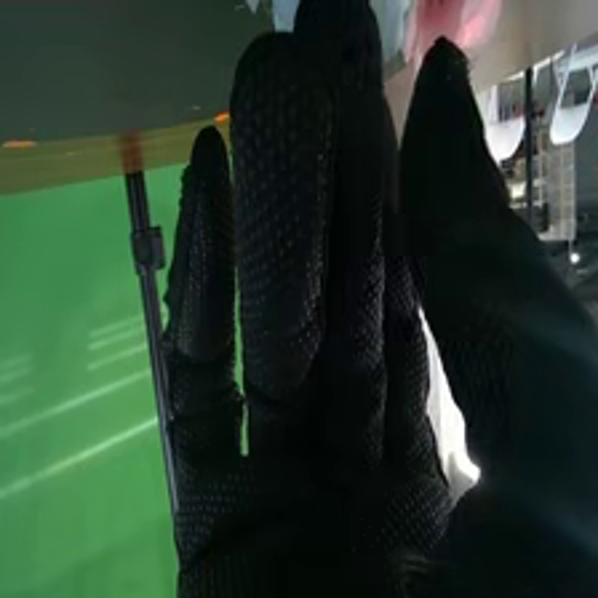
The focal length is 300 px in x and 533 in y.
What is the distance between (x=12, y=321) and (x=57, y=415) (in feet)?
0.71

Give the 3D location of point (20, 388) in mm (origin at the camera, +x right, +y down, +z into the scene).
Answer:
(-930, 169, 987)

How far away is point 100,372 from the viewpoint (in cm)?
107.8

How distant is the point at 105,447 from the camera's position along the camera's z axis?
1103 millimetres

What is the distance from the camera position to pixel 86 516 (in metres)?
1.09

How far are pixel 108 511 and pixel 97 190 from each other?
0.67 m

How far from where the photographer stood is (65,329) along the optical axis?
3.377 feet

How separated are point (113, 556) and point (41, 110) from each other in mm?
1260

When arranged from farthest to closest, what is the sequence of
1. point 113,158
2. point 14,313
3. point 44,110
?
point 14,313 > point 113,158 > point 44,110

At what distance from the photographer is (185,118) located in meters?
0.26

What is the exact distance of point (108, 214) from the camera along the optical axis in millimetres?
1056

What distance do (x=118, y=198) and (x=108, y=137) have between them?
3.131 feet

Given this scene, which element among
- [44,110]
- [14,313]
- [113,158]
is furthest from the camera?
[14,313]

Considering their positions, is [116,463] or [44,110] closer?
[44,110]

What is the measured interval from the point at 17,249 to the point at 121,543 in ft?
2.24

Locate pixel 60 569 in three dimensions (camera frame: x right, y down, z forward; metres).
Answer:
(-0.865, 0.549, 1.069)

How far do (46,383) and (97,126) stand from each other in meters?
1.09

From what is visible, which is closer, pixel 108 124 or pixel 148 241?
pixel 108 124

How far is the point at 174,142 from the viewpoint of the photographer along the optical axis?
31.1cm

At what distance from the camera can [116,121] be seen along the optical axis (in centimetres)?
22.8

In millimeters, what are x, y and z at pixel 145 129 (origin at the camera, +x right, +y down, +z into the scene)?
(-134, -81, 256)

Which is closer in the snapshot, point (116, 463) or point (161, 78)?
point (161, 78)

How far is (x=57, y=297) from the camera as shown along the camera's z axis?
1.02m
